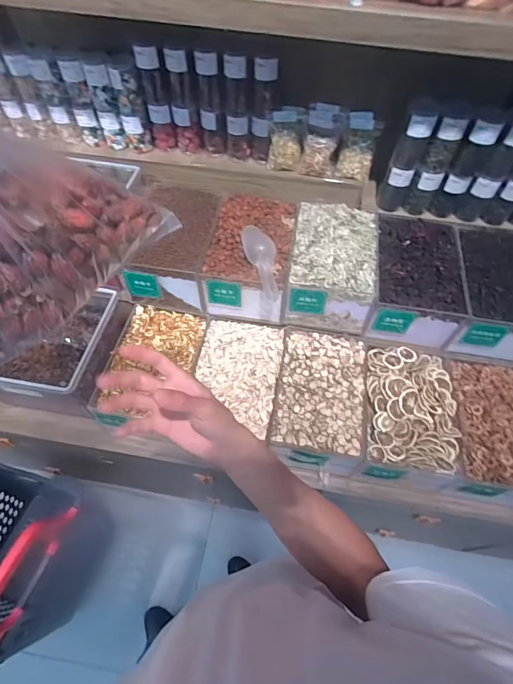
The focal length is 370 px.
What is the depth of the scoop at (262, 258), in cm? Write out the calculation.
Edges: (243, 227), (277, 299)
Real span ≈ 17.7 cm
Apparent span = √((277 − 243)² + (299 − 227)²) = 80 px
Depth = focal length × real span ÷ apparent span = 370 × 17.7 ÷ 80 = 81.9 cm
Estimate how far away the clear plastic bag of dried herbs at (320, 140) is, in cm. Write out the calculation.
Edges: (328, 104), (316, 177)
Real span ≈ 18.1 cm
Apparent span = √((328 − 316)² + (177 − 104)²) = 74 px
Depth = focal length × real span ÷ apparent span = 370 × 18.1 ÷ 74 = 90.5 cm
